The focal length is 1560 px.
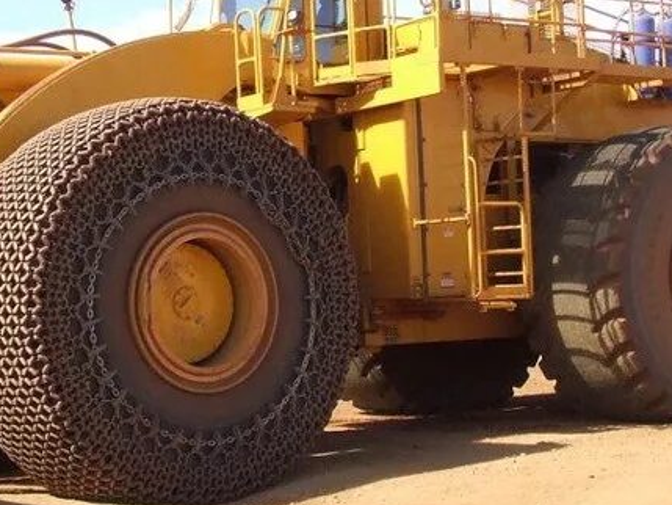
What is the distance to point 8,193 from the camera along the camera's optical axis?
784 cm

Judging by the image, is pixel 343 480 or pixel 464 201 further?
pixel 464 201

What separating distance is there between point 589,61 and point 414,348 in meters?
2.87

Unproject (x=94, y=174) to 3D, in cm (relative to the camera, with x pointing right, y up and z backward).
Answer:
(-122, 39, -788)

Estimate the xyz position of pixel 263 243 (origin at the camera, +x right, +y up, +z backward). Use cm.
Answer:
(-40, 5, -869)

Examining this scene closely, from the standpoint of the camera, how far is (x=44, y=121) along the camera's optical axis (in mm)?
8882

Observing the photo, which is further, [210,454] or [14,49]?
[14,49]

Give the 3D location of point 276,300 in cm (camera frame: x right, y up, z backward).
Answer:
(-33, -27, -870)

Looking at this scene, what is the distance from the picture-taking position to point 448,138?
1043cm

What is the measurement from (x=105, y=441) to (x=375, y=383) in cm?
546

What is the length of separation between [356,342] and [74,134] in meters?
2.11

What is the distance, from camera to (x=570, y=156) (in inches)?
446

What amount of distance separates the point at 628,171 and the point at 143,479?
438 cm

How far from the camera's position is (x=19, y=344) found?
7560 mm

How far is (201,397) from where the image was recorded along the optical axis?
827cm

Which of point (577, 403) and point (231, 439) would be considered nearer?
point (231, 439)

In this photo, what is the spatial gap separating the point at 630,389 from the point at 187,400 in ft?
11.3

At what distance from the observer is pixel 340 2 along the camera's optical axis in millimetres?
11166

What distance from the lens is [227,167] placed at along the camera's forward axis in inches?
337

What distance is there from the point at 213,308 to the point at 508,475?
6.11ft

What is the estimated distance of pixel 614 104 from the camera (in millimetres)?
11992
